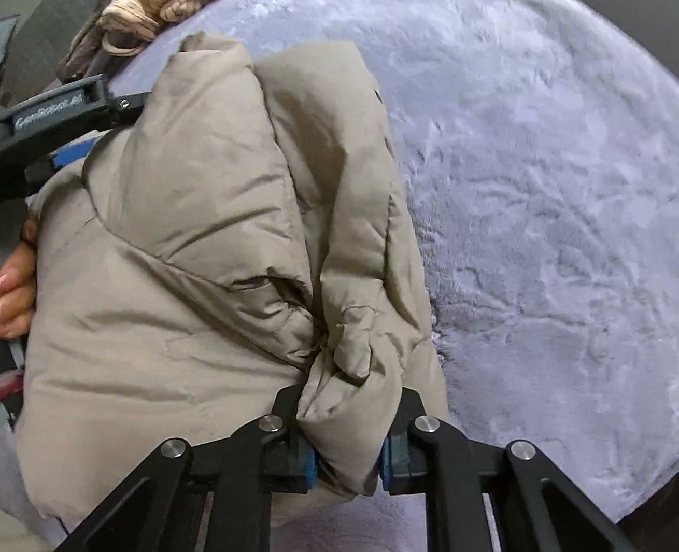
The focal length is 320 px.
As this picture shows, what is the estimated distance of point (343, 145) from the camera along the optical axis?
4.49 inches

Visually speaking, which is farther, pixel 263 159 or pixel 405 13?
pixel 405 13

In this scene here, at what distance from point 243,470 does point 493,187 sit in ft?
0.518

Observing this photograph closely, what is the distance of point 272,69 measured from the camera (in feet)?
0.439

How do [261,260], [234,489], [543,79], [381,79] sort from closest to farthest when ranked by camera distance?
[234,489] → [261,260] → [543,79] → [381,79]

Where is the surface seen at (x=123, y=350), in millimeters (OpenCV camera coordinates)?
(-106, 36, 126)

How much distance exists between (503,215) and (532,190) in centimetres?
2.3

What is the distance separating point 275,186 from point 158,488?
0.380ft

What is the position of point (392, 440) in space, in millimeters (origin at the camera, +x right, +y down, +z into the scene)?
(14, 45, 78)

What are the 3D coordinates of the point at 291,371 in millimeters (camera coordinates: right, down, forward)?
(-20, 39, 125)

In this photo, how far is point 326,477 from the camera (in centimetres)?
8.6

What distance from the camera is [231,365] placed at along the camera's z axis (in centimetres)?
12.8

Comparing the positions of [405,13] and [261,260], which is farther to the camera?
[405,13]

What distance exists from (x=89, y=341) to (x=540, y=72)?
32.6 centimetres

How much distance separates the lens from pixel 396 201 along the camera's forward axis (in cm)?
11.0

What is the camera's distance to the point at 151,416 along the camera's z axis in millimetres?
117

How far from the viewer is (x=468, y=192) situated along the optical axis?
148 mm

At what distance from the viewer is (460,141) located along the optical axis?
160mm

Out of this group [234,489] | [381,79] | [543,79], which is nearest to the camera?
[234,489]

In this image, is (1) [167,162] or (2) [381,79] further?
(2) [381,79]

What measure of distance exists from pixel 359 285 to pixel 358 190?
0.110 feet

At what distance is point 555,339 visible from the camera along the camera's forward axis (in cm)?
11.4

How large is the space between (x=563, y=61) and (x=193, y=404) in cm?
32.5
